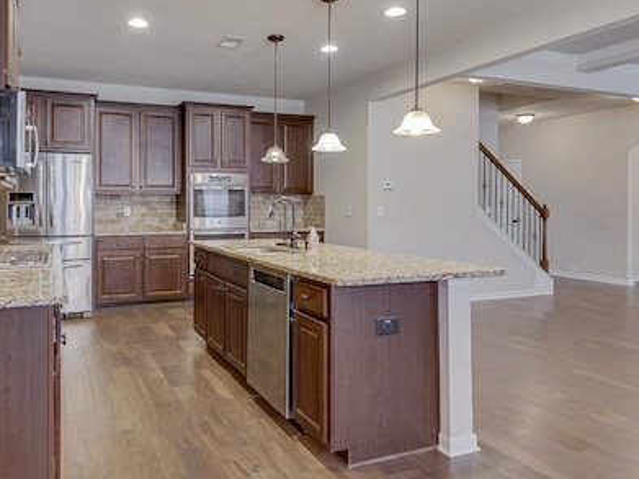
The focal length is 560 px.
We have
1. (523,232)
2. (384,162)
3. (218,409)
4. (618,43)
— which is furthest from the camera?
(523,232)

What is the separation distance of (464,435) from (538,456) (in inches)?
13.5

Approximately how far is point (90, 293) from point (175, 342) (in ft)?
5.84

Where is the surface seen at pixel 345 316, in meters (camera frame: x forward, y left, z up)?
(2.51, -0.11, -0.34)

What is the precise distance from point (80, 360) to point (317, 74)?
398 centimetres

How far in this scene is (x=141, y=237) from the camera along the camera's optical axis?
254 inches

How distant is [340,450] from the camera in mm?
2561

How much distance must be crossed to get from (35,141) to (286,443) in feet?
7.30

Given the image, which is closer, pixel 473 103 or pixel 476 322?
pixel 476 322

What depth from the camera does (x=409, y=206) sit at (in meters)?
6.71

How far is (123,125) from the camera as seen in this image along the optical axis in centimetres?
654

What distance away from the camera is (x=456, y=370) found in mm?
2688

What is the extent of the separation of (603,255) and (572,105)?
2.38 meters

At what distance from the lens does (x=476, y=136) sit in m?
7.14

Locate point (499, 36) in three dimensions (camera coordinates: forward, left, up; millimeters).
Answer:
(4736, -1459, 1652)

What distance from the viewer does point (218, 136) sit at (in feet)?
22.6

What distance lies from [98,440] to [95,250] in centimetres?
384

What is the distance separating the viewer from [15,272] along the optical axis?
256 centimetres

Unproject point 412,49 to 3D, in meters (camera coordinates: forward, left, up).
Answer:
(5.47, -0.88, 1.80)

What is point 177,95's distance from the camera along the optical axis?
717 centimetres

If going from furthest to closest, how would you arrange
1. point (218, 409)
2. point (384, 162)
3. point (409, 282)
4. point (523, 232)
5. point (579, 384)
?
point (523, 232), point (384, 162), point (579, 384), point (218, 409), point (409, 282)

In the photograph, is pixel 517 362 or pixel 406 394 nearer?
pixel 406 394

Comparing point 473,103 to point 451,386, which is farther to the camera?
point 473,103
